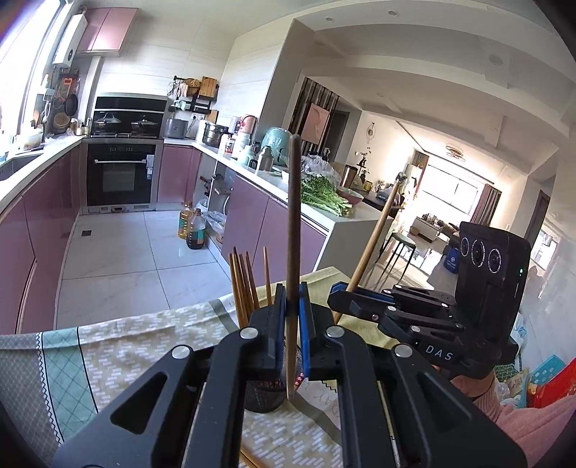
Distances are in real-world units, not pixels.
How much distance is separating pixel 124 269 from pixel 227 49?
2.795 metres

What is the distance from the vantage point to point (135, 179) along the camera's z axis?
1.805 metres

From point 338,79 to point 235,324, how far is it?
4.002 metres

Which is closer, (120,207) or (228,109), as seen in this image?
(120,207)

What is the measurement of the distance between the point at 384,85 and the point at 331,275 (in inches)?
134.00

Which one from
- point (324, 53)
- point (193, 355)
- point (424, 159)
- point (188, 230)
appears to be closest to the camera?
point (193, 355)

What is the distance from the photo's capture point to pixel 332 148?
4.314 m

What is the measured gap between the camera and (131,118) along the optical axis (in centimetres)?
166.2

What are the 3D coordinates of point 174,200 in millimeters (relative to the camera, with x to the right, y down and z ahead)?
(-1292, -360, 2228)

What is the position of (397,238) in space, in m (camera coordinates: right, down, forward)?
(1.219, 0.068, 2.304)

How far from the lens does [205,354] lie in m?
0.071

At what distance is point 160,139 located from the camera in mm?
1798

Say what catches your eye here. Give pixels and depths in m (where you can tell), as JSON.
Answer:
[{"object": "dark chopstick", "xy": [292, 230], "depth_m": 0.108}, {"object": "lighter chopstick", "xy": [368, 248]}, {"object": "mesh holder", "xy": [261, 399]}]

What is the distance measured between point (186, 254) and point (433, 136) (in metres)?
5.721

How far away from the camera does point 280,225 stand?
1.077 m

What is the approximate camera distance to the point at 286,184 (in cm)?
116.9

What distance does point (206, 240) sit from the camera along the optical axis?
185.5 centimetres

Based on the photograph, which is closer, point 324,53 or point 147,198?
point 147,198
